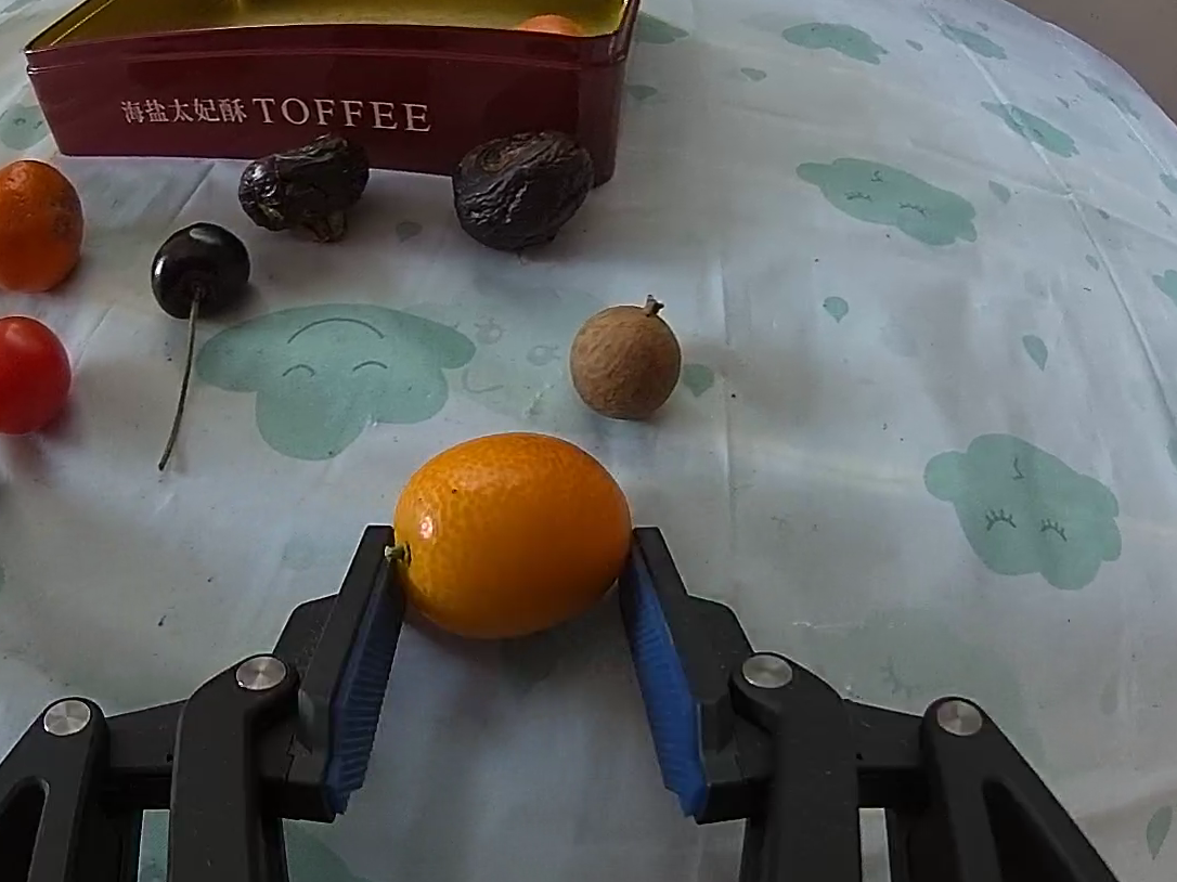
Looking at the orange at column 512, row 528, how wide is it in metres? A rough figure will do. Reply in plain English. About 0.04 m across.
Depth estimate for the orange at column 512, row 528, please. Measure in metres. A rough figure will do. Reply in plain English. Depth: 0.10 m.
